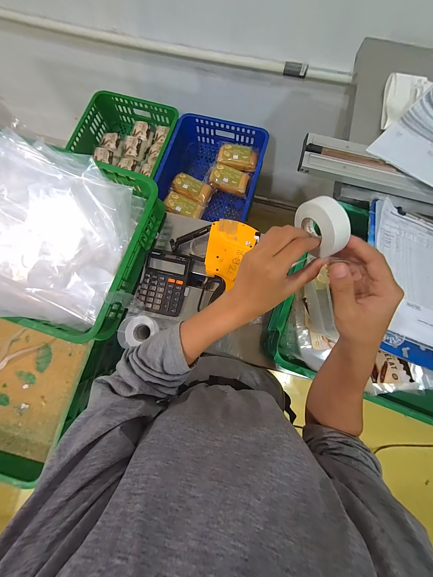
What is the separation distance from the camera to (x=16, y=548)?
14.8 centimetres

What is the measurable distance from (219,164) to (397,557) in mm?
1131

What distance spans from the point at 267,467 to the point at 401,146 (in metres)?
0.722

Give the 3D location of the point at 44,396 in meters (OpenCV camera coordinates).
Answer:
(-0.529, 0.333, 0.613)

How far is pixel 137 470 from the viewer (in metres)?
0.188

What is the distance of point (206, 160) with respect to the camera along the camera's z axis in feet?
3.406

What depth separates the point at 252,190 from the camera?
0.843m

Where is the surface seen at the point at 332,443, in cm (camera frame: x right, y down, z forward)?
(16.1, 21.6, 27.8)

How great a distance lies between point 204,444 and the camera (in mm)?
216

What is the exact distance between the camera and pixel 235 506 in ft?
0.547

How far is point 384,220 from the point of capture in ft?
1.438

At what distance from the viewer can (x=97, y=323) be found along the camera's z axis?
422 mm

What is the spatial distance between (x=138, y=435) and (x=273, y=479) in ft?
0.509

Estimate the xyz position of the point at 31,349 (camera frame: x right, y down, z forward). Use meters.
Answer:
(-0.582, 0.192, 0.627)

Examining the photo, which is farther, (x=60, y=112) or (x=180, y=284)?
(x=60, y=112)

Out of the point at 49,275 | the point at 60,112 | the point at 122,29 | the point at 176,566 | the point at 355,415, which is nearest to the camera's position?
the point at 176,566

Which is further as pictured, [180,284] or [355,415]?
[180,284]

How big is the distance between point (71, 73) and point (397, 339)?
205.8 centimetres

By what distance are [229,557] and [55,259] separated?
62.1cm

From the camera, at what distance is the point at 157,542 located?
14.5 cm

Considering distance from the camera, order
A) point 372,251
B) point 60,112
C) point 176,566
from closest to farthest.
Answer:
point 176,566 < point 372,251 < point 60,112

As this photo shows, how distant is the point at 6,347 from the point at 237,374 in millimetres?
752

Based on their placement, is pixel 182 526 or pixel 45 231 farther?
pixel 45 231
